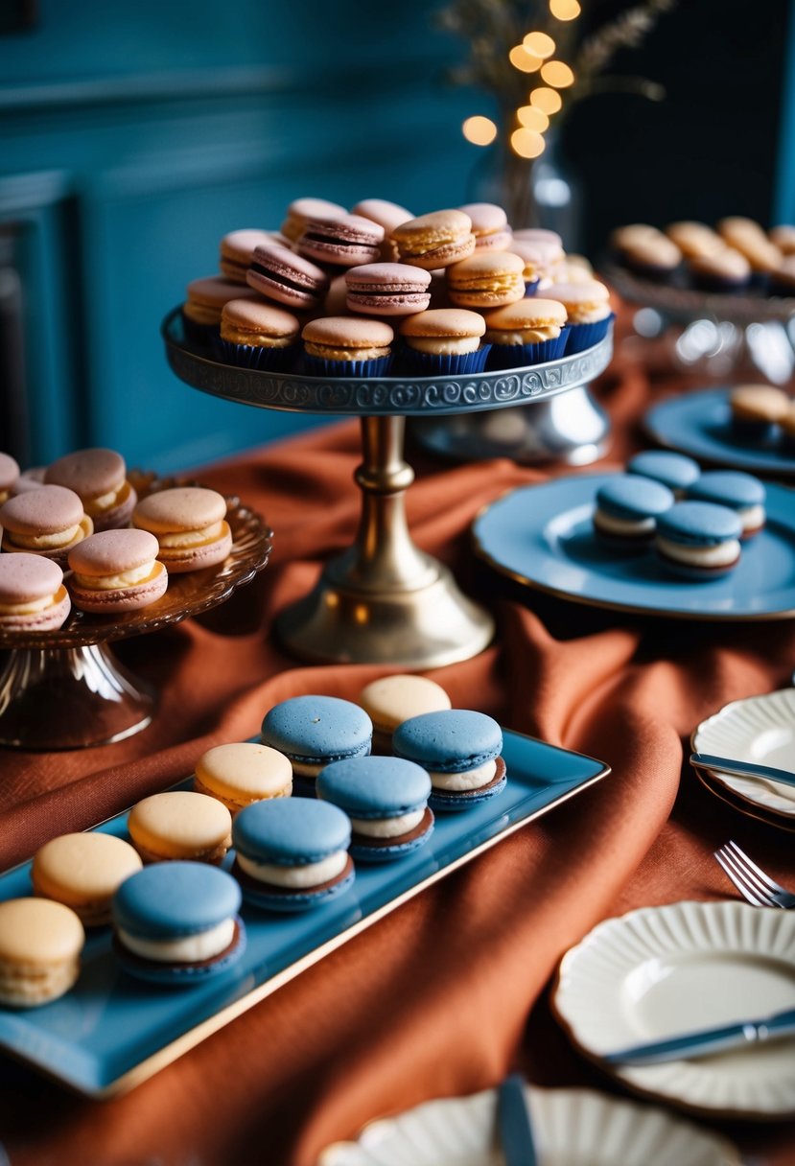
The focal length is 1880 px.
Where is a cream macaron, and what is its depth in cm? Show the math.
Location: (84, 873)
Edges: (31, 878), (141, 865)
Span in pixels = √((141 - 31)² + (878 - 865)²) = 111 px
Actual span ≈ 4.6 cm
Distance = focal length · actual span / span in pixels = 1880 · 4.6 / 111 = 77.9 cm
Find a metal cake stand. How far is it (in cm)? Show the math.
Location: (383, 549)
Edges: (365, 382), (407, 664)
Span in pixels = √((407 - 365)² + (664 - 382)²) = 285 px
Actual span ≈ 16.1 cm
Distance = focal length · actual span / span in pixels = 1880 · 16.1 / 285 = 106.2 cm
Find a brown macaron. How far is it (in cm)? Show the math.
Location: (117, 571)
Edges: (66, 581), (161, 563)
Span in pixels = √((161 - 66)² + (581 - 563)²) = 97 px
Actual span ≈ 4.7 cm
Distance = focal length · actual span / span in pixels = 1880 · 4.7 / 97 = 91.1 cm
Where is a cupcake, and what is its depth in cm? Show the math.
Location: (347, 346)
Edges: (303, 344), (390, 347)
Span in pixels = √((390 - 303)² + (347 - 344)²) = 87 px
Actual span ≈ 4.5 cm
Distance = focal length · actual span / span in pixels = 1880 · 4.5 / 87 = 97.2 cm
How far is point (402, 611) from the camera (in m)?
1.06
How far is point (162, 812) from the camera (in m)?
0.80
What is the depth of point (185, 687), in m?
1.02
